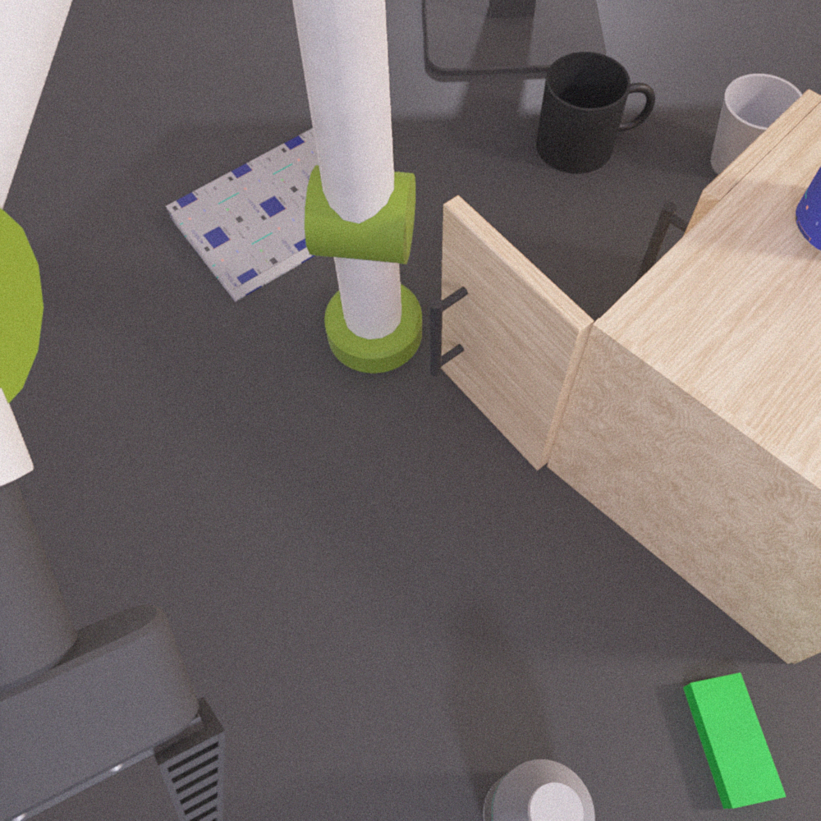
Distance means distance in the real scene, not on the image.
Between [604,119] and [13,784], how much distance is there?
79.1 centimetres

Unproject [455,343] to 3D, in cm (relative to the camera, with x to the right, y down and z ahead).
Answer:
(4.0, -6.0, 72.8)

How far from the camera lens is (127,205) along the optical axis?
35.64 inches

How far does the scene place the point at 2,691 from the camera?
27.7 cm

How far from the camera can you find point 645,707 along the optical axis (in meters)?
0.65

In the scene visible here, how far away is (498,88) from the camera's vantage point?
97.8 cm

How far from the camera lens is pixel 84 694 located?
0.29 m

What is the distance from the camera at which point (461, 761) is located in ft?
2.08

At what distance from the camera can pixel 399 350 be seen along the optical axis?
2.536ft

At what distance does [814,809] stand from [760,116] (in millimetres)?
688

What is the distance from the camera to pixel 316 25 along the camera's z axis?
1.571 feet

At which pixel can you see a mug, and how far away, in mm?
[581, 128], 854 mm

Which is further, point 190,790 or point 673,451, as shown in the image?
point 673,451

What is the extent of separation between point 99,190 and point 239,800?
2.168 feet

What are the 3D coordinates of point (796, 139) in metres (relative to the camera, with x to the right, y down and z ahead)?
(0.292, -0.205, 0.610)

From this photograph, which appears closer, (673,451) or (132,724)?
(132,724)

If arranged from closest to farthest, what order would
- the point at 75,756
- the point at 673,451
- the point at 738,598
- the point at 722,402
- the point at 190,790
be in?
the point at 75,756, the point at 190,790, the point at 722,402, the point at 673,451, the point at 738,598

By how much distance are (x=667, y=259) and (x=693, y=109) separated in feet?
1.61

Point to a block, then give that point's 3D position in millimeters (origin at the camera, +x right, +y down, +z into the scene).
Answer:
(733, 741), at (247, 254, 618)
